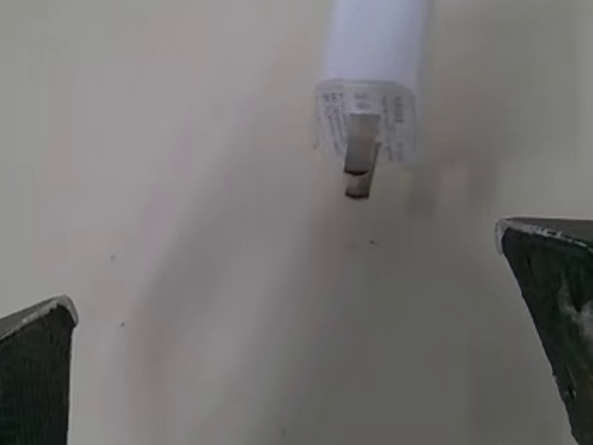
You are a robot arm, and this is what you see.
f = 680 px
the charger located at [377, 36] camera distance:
13 cm
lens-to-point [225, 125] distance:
18 cm
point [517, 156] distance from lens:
16 cm
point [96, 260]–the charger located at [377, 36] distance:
9 cm
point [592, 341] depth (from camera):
8 cm
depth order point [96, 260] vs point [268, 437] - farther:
point [96, 260]
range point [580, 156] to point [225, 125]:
8 cm
